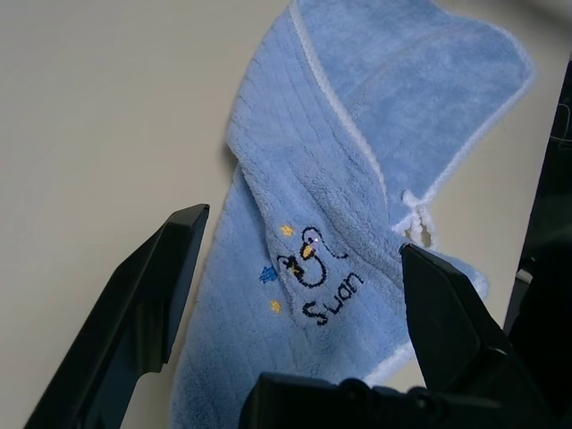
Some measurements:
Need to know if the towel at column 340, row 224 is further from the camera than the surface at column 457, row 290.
Yes
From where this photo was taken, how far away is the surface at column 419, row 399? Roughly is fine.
About 6 centimetres
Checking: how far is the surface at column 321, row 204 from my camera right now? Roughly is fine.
About 19 centimetres
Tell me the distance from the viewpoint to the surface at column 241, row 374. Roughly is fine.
About 16 centimetres
